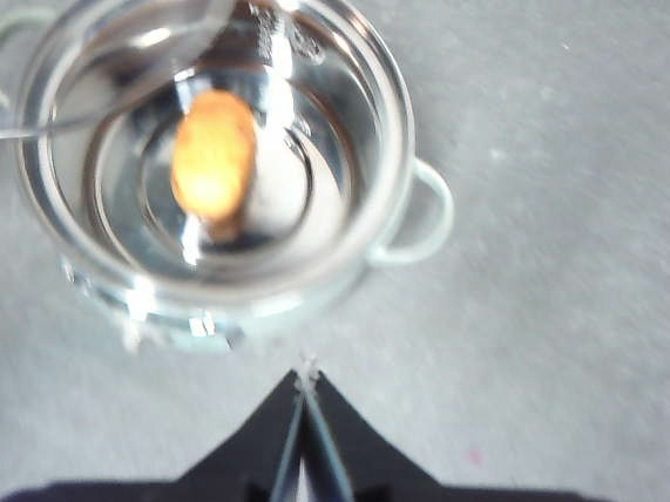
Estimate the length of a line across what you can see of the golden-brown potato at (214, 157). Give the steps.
Real size ≈ 5.7 cm
Edges: (170, 157), (255, 157)
Apparent size = 255 - 170 = 85 px
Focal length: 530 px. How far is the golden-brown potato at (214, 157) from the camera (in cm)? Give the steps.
Depth = focal length · real size / apparent size = 530 · 5.7 / 85 = 35.5 cm
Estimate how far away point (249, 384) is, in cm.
41.8
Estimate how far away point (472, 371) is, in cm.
43.7
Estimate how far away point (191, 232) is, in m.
0.415
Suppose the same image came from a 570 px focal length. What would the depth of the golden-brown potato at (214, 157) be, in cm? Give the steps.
Depth = focal length · real size / apparent size = 570 · 5.7 / 85 = 38.2 cm
